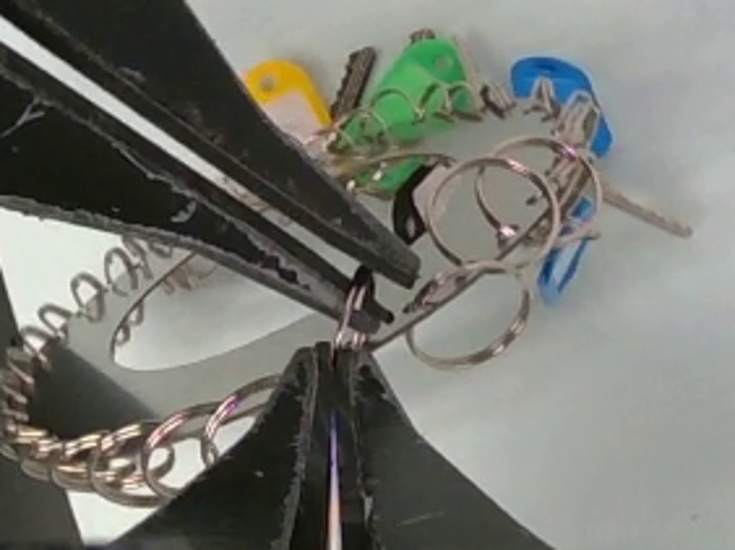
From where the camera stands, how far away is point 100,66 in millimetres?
119

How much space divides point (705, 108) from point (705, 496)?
0.107m

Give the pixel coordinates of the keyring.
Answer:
(102, 457)

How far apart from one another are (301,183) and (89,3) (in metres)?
0.041

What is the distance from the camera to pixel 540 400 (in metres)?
0.284

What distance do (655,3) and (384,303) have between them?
0.161 m

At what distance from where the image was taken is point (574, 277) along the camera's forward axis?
287mm

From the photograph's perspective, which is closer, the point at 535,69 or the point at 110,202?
the point at 110,202

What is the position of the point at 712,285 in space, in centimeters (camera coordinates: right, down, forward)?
(9.5, 0.3, 28.2)

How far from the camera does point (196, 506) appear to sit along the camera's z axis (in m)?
0.089

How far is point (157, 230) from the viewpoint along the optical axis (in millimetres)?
133

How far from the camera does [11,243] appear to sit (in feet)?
1.026

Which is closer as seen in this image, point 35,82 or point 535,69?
point 35,82

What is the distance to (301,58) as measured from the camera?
0.306m

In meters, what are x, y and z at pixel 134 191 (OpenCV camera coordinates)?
(-0.030, -0.011, 0.128)

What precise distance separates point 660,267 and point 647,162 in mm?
30

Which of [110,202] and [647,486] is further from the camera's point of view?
[647,486]

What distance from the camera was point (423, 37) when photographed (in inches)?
11.45
